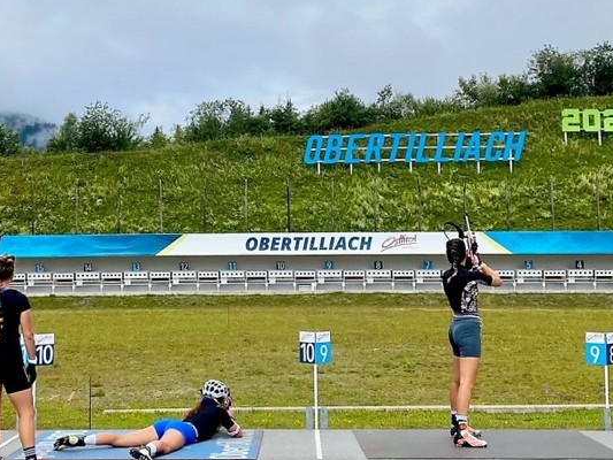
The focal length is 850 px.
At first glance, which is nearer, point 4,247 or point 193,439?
point 193,439

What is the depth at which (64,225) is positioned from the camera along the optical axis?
6105cm

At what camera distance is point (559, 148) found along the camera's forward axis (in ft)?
242

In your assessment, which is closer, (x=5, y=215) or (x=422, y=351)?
(x=422, y=351)

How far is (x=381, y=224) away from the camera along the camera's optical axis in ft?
192

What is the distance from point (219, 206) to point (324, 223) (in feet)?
29.1

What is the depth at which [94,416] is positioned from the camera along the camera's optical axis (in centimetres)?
1230

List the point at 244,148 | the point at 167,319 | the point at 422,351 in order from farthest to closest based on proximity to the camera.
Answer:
the point at 244,148 > the point at 167,319 > the point at 422,351

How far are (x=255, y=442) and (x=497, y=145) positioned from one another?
6540cm

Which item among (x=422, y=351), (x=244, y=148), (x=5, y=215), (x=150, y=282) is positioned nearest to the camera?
(x=422, y=351)

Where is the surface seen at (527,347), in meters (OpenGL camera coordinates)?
(5.60, -2.98, -22.31)

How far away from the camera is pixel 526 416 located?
1244cm

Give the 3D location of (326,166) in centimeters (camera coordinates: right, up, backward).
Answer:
(160, 530, -7028)

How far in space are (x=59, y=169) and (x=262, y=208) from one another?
22335 mm

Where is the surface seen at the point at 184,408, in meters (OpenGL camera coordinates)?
(-1.91, -2.79, -13.30)

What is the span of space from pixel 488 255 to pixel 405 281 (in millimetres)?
6880

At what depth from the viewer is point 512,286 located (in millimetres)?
42344

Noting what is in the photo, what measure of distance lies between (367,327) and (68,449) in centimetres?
1991

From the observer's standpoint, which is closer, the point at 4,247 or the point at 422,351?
the point at 422,351

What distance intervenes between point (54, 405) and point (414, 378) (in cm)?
728

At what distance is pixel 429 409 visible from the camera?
12.7 metres

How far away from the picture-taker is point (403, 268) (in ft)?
157

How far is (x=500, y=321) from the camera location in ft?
96.2
